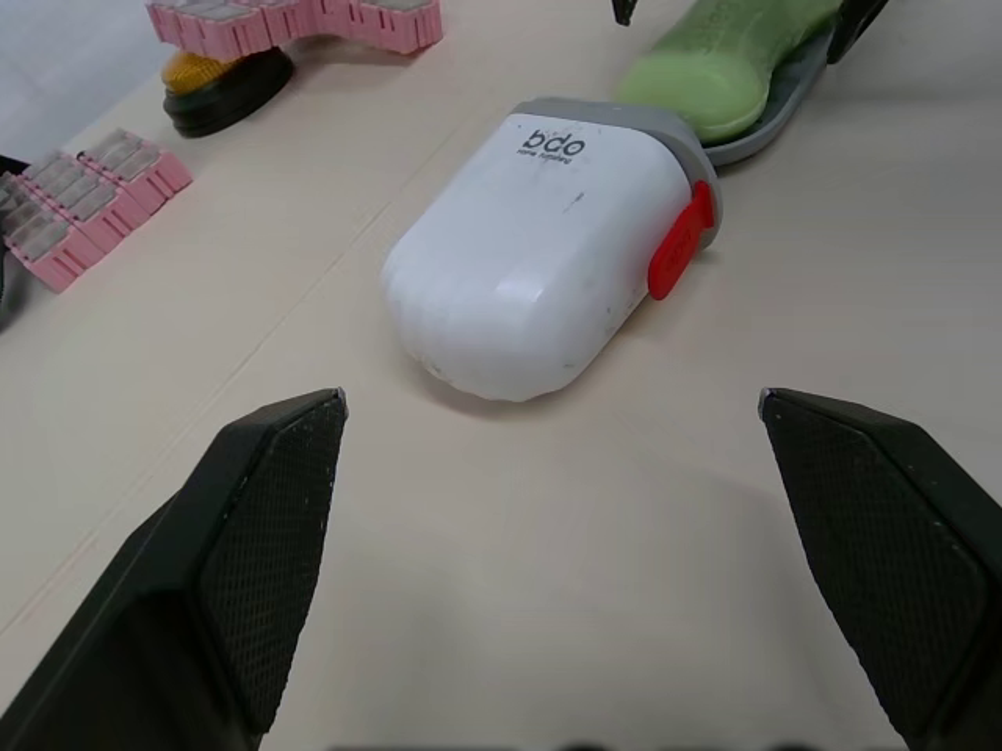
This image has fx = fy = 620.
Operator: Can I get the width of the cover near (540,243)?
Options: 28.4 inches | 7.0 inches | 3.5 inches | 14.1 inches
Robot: 3.5 inches
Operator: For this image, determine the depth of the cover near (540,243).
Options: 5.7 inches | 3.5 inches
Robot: 5.7 inches
